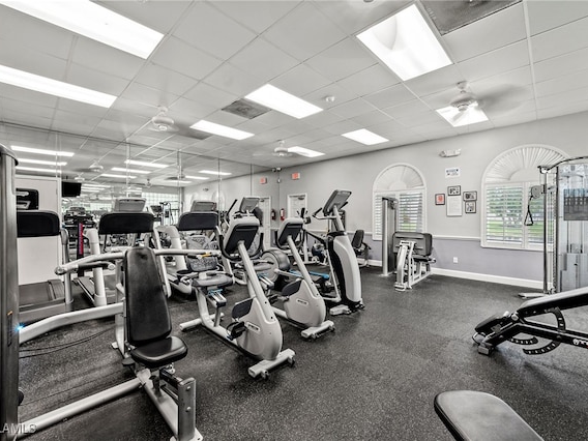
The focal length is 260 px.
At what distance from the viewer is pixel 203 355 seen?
251cm

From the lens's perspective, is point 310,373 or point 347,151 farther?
point 347,151

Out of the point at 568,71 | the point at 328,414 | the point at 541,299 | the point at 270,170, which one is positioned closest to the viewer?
the point at 328,414

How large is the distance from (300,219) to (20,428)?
255 cm

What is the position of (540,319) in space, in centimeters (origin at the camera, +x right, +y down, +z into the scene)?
(317, 127, 337)

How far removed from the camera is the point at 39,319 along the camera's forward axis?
3042 millimetres

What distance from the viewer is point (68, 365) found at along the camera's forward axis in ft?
7.64

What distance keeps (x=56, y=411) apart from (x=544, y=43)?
5155 mm

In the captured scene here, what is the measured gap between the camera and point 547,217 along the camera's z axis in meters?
4.26

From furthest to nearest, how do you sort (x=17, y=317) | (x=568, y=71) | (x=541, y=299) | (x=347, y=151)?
(x=347, y=151)
(x=568, y=71)
(x=541, y=299)
(x=17, y=317)

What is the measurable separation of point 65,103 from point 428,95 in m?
5.46

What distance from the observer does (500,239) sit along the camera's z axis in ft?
16.9

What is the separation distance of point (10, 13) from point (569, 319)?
22.3 feet

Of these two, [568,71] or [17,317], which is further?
[568,71]

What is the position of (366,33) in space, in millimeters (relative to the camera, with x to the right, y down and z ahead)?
(711, -1825, 2570)

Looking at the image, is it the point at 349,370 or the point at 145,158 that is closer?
the point at 349,370

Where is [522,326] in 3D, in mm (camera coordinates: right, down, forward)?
(1982, 921, 2279)

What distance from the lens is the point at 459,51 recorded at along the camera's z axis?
9.16 feet

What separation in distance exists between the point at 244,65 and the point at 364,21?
4.61 feet

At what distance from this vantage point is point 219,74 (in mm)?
3270

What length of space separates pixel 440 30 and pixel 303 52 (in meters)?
1.33

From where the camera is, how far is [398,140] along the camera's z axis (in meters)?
5.98

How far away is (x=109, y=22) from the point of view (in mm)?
2451
